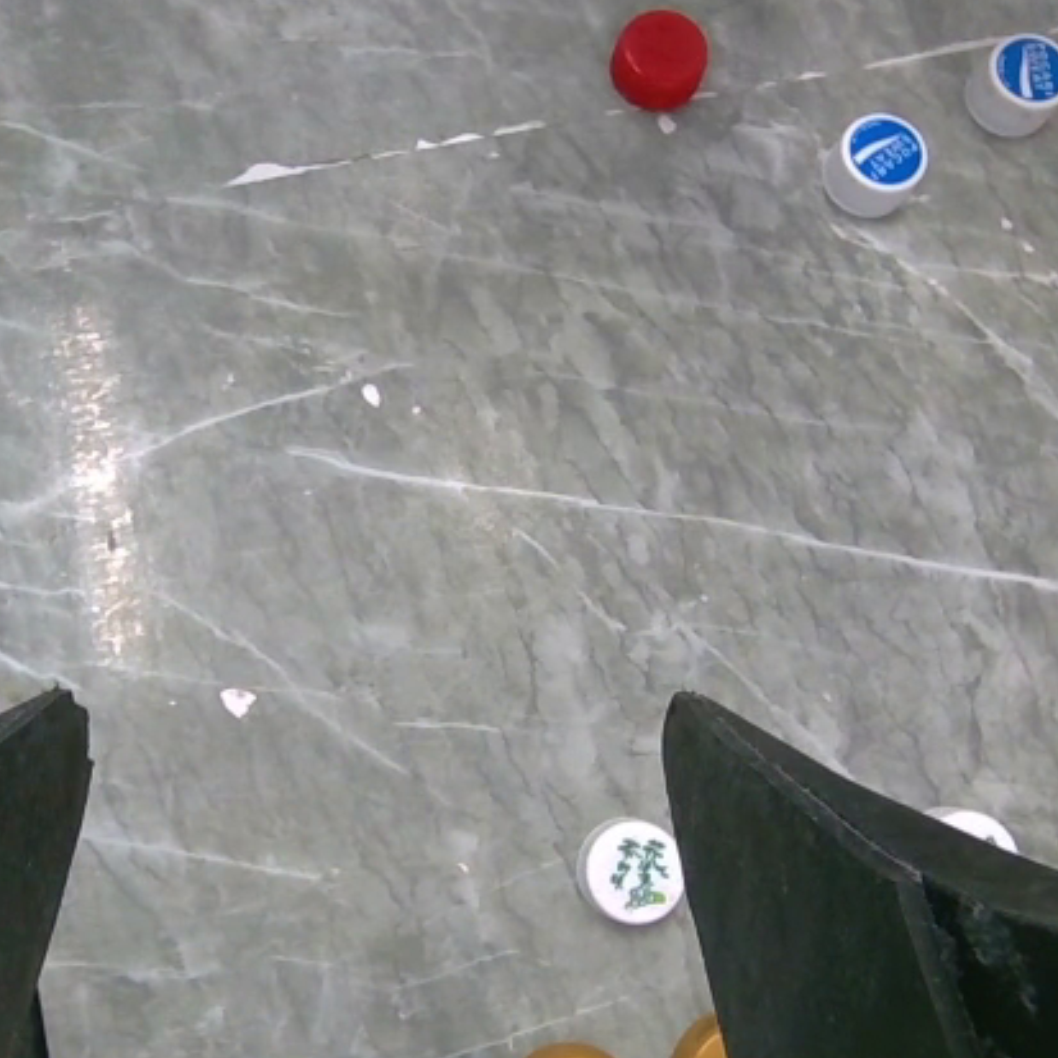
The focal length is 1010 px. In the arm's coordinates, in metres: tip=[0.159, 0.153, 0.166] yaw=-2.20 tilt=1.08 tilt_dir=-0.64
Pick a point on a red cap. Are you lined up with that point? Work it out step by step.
Red cap: at (659, 60)
Where the gripper would land if lowered straight down: (381, 763)
Error right in the image ~ 0.092 m
Error up in the image ~ 0.234 m
Image right, in the arm's axes = (cos(yaw), sin(yaw)) = (cos(-2.20), sin(-2.20)) = (-0.589, -0.808)
Image up, in the arm's axes = (-sin(yaw), cos(yaw)) = (0.808, -0.589)
Move = error right * image right + error up * image up = 0.092 * (-0.589, -0.808) + 0.234 * (0.808, -0.589) = (0.135, -0.212) m
Goal = tip + move = (0.159, 0.153) + (0.135, -0.212) = (0.294, -0.059) m
Distance to move = sqrt(0.135**2 + (-0.212)**2) = 0.251 m
Lined up (within 0.02 m)? 0.251 >= 0.02, so no
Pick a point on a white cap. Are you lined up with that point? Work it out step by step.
White cap: at (877, 165)
Where the gripper would land if lowered straight down: (381, 763)
Error right in the image ~ 0.162 m
Error up in the image ~ 0.194 m
Image right, in the arm's axes = (cos(yaw), sin(yaw)) = (cos(-2.20), sin(-2.20)) = (-0.589, -0.808)
Image up, in the arm's axes = (-sin(yaw), cos(yaw)) = (0.808, -0.589)
Move = error right * image right + error up * image up = 0.162 * (-0.589, -0.808) + 0.194 * (0.808, -0.589) = (0.061, -0.245) m
Goal = tip + move = (0.159, 0.153) + (0.061, -0.245) = (0.220, -0.092) m
Distance to move = sqrt(0.061**2 + (-0.245)**2) = 0.252 m
Lined up (within 0.02 m)? 0.252 >= 0.02, so no
